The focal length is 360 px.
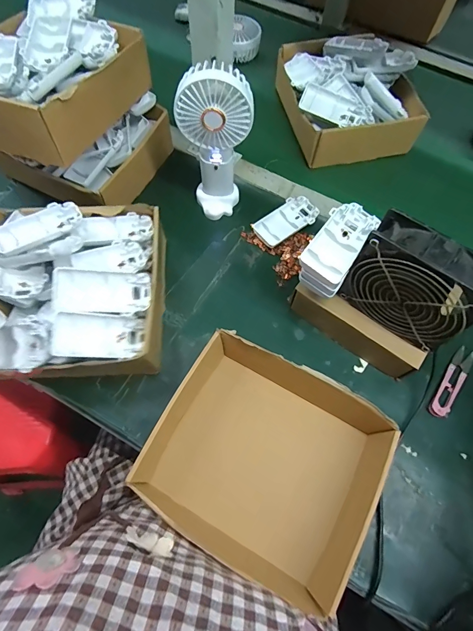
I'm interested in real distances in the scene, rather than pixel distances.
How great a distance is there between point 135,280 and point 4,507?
3.195 ft

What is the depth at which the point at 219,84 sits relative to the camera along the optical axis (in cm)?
36.7

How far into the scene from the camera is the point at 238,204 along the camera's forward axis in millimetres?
533

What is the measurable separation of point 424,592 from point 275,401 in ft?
0.772

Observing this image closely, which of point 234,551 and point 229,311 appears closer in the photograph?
point 234,551

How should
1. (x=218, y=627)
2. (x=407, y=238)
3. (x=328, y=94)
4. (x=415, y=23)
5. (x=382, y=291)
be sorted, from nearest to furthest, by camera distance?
(x=218, y=627) < (x=407, y=238) < (x=382, y=291) < (x=328, y=94) < (x=415, y=23)

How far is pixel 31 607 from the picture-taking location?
0.214 metres

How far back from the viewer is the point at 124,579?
0.245 metres

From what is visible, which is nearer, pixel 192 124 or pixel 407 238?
pixel 407 238

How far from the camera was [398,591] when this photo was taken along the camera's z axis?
0.352 metres

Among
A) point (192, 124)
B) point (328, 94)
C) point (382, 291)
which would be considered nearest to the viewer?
point (382, 291)

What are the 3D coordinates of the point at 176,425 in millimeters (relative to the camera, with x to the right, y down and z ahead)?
(-69, 127, 411)

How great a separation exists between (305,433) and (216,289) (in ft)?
0.704

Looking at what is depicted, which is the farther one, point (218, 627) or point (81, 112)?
point (81, 112)

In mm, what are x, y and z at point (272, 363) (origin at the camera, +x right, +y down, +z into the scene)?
(39, 51, 376)

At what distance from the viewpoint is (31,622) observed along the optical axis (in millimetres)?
206

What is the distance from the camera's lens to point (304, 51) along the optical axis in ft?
1.958

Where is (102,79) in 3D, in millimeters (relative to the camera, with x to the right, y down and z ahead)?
(-160, -283, 426)

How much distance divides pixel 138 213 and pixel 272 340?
0.774 feet

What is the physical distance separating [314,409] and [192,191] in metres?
0.364

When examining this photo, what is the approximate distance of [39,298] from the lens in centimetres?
40.0

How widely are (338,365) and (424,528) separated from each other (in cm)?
19.0

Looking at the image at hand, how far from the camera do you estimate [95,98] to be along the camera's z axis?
1.420 feet
